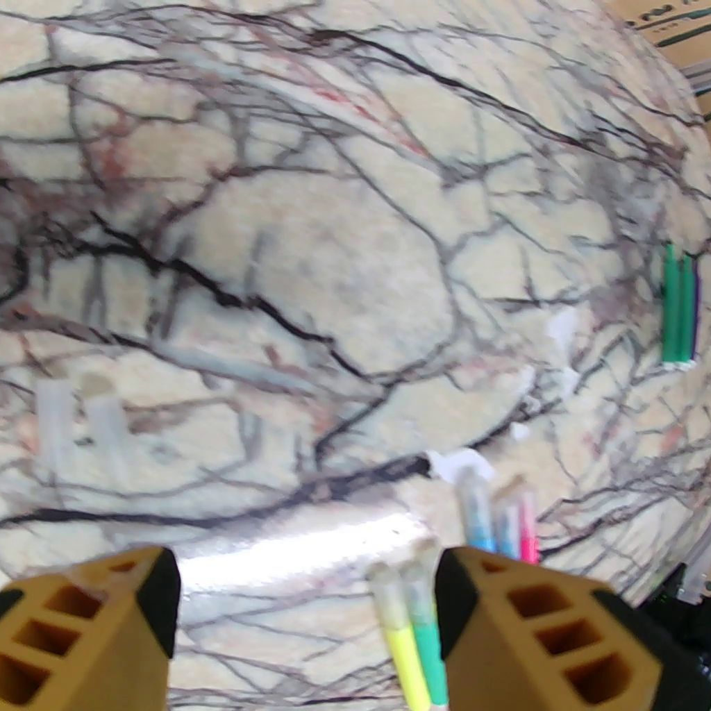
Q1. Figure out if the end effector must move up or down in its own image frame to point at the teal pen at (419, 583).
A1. Down.

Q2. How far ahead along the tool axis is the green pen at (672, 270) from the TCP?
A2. 0.237 metres.

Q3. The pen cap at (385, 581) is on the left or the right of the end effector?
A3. Right.

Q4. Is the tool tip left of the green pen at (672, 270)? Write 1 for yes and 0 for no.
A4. 1

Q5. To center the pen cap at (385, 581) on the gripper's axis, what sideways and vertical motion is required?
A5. Right by 0.048 metres, then down by 0.124 metres.

